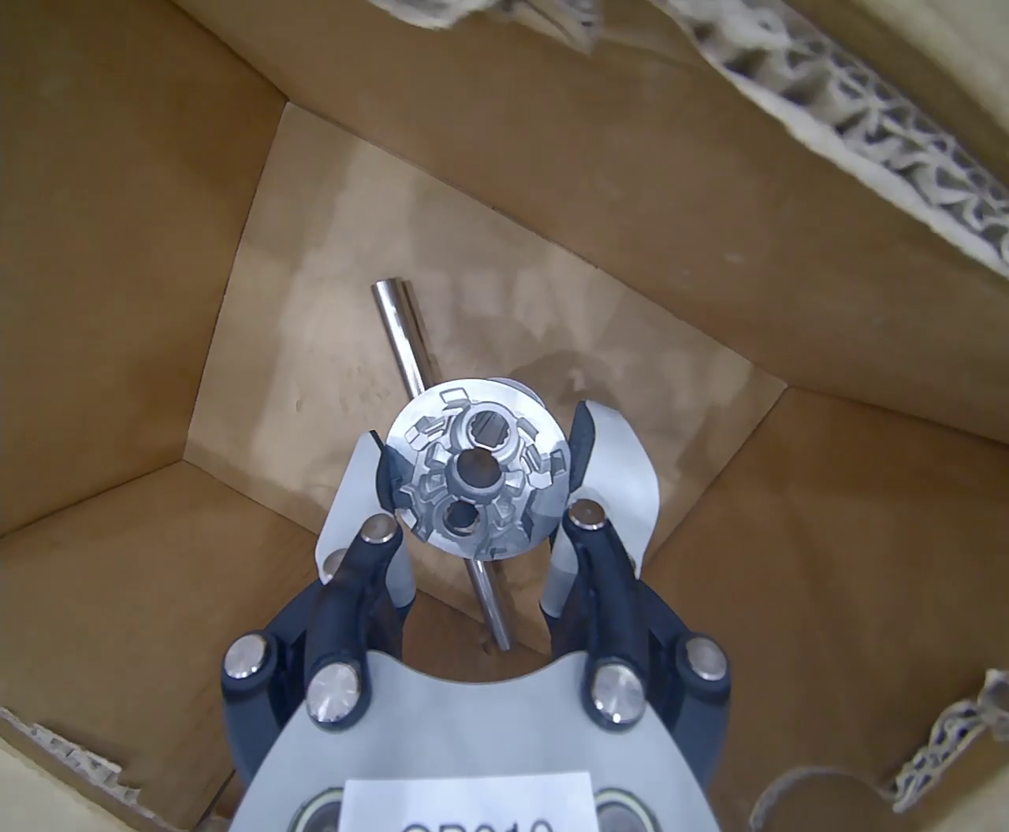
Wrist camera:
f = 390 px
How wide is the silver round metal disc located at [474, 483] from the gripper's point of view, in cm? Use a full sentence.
The silver round metal disc located at [474, 483] is roughly 5 cm across.
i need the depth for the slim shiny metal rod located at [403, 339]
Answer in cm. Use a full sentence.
The slim shiny metal rod located at [403, 339] has a depth from the camera of 19 cm.
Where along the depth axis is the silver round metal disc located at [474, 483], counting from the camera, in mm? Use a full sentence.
From where the picture was taken, the silver round metal disc located at [474, 483] is about 103 mm away.
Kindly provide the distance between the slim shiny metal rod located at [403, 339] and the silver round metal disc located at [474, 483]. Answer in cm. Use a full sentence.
The estimated distance from the silver round metal disc located at [474, 483] to the slim shiny metal rod located at [403, 339] is 11 cm.
